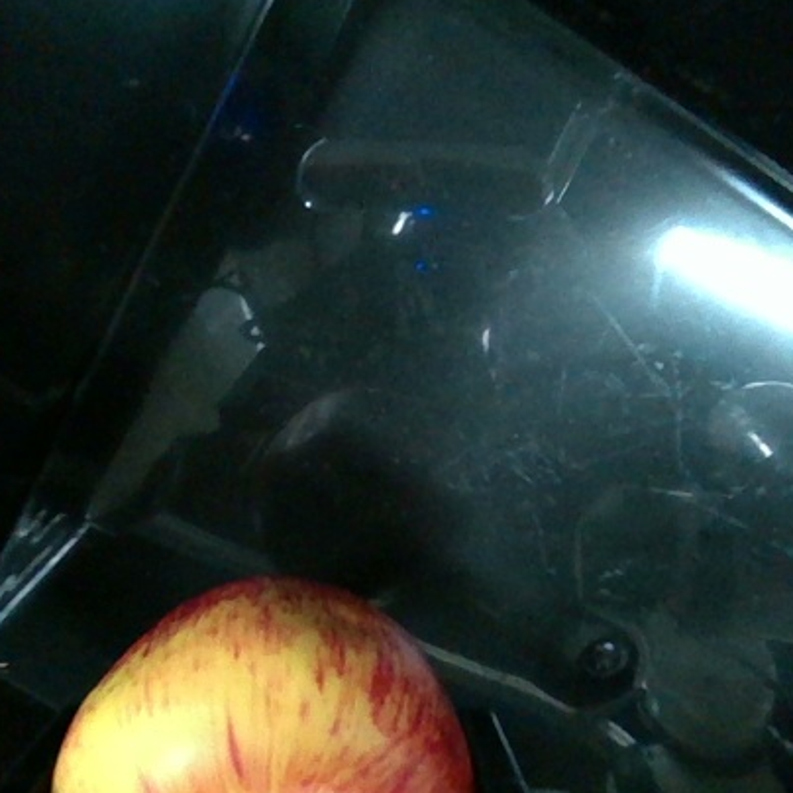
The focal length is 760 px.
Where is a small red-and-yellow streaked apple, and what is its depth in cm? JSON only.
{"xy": [264, 770], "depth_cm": 11.0}
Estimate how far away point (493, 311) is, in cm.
16.9
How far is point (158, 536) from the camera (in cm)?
20.3
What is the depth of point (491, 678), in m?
0.203
